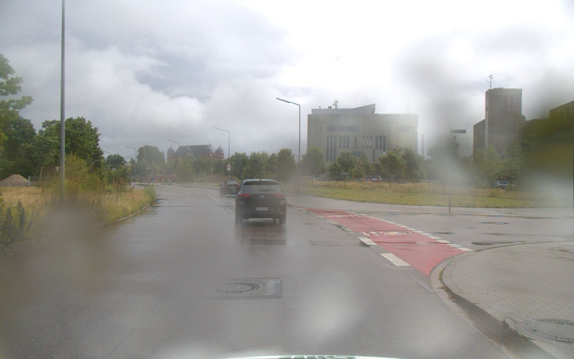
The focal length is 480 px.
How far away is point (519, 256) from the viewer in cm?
937

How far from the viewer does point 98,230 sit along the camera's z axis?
15.6 metres

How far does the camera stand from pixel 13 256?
1002 cm

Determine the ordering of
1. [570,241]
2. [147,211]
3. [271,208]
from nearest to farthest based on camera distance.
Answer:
[570,241] < [271,208] < [147,211]

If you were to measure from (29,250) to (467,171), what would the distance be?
241 ft

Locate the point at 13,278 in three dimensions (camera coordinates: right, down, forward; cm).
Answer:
(-583, 204, 1010)

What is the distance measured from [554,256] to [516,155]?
51.6m

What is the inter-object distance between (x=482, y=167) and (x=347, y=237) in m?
60.5

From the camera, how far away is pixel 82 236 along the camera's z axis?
14364 mm

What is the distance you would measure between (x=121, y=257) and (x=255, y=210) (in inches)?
246

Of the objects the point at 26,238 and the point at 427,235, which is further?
the point at 427,235

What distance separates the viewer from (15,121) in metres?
18.2

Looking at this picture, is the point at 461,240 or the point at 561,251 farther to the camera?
the point at 461,240

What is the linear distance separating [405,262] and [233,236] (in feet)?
26.2

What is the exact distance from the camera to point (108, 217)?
58.0 feet

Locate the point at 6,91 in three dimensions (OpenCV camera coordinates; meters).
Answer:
(-10.12, -2.88, 17.14)

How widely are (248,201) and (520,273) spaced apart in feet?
31.6

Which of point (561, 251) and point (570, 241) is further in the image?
point (570, 241)

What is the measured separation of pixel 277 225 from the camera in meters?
16.0

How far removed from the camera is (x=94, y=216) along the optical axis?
16.3m

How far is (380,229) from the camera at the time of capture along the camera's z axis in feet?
49.2

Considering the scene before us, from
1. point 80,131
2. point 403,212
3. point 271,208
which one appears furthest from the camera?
point 80,131

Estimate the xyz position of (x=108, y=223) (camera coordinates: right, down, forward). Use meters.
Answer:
(-6.46, 1.56, 16.98)
